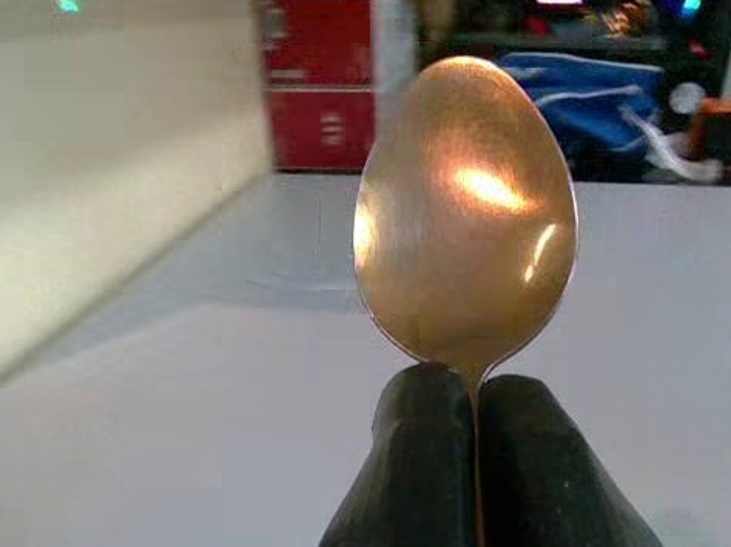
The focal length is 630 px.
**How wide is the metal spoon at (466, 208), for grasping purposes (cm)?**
roughly 4.4 cm

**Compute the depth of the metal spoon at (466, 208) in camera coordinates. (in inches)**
roughly 4.5 in

